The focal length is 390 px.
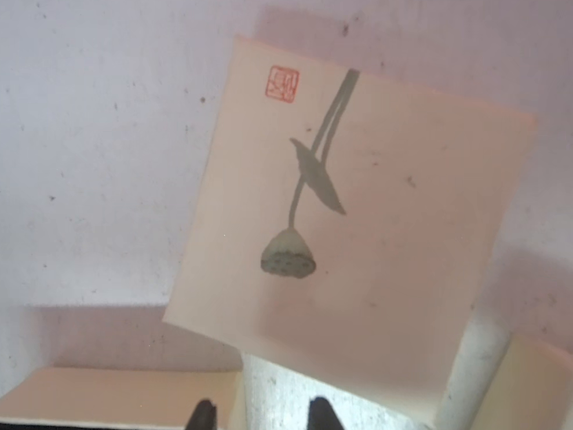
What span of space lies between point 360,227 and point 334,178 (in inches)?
0.60

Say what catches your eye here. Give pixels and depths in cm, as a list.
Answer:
- printed cream square (354, 225): 11.5 cm

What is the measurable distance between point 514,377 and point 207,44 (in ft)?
0.462

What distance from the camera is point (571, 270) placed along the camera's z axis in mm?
131

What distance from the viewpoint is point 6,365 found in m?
0.154

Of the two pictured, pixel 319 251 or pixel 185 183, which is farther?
pixel 185 183

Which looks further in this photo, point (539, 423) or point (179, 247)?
point (179, 247)

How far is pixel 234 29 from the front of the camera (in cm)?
13.3

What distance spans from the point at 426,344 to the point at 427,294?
0.046 feet

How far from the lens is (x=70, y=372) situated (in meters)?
0.147

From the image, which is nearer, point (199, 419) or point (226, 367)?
point (199, 419)

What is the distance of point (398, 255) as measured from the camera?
0.377ft

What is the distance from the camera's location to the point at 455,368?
0.138 metres

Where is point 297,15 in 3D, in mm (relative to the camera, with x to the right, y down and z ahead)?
(3, -64, 131)

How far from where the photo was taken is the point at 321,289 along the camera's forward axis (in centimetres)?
11.8

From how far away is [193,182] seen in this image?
0.456ft

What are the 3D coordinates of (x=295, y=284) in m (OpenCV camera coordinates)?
(0.002, 0.019, 0.119)
